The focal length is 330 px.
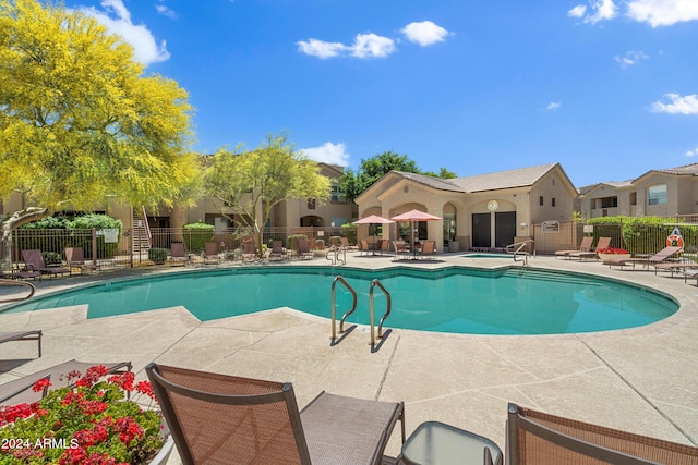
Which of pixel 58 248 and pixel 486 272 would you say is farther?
pixel 58 248

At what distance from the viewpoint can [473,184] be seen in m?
25.2

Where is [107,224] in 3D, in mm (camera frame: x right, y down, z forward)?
(-15093, -477, 20781)

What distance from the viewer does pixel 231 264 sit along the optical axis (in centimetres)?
1789

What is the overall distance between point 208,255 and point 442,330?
14950 mm

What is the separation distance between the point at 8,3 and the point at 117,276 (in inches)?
433

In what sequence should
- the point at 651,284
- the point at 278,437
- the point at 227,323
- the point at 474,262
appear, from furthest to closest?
1. the point at 474,262
2. the point at 651,284
3. the point at 227,323
4. the point at 278,437

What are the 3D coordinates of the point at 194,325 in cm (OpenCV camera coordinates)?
(-297, 178, 639)

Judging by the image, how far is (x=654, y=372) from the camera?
4.02 metres

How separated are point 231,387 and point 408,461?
1.05 meters

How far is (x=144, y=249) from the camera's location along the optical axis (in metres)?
23.3

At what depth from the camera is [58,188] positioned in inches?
522

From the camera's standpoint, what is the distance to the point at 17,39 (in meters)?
12.2

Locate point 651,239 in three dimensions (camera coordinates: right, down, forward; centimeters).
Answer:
(1506, 33, 1655)

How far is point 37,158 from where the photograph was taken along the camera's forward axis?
11992mm

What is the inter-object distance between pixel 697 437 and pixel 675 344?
288cm

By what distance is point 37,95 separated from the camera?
1227 cm

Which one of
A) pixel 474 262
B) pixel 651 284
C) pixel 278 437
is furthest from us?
pixel 474 262

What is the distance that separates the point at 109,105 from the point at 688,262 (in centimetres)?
2501

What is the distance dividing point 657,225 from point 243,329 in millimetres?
19943

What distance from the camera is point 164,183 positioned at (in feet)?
49.1

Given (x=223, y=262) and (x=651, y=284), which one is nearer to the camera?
(x=651, y=284)
